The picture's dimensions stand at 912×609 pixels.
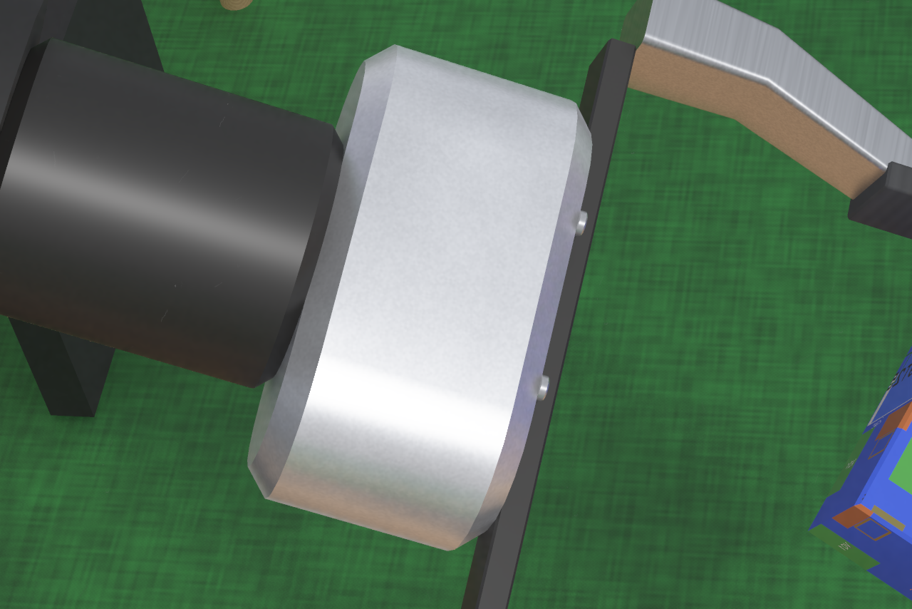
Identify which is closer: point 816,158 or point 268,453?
point 268,453

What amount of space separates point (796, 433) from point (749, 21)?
1.216 meters

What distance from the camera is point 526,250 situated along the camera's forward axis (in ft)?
1.548

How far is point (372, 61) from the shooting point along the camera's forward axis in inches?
19.17

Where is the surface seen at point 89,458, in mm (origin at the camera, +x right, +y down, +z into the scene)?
(-259, 109, 1779)

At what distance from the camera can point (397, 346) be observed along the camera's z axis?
0.461m

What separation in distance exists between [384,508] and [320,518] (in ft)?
4.123

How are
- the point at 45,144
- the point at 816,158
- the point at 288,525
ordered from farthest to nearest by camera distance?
the point at 288,525, the point at 816,158, the point at 45,144

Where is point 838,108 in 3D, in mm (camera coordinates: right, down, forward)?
(78, -40, 511)

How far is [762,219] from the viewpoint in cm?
183.3

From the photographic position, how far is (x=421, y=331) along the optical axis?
1.518 feet

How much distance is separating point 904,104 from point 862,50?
0.066 meters

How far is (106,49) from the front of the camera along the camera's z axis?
1798mm

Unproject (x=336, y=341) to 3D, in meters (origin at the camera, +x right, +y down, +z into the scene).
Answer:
(-0.022, 0.007, 0.458)

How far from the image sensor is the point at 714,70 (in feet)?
1.666

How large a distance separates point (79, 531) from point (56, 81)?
1308mm

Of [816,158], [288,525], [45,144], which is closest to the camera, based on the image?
[45,144]

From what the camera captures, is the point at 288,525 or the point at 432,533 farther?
the point at 288,525

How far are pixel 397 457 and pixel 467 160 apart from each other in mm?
58

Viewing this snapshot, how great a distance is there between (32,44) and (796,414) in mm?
1286

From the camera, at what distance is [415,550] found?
168.9 centimetres

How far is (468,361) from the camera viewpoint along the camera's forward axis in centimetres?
46.3
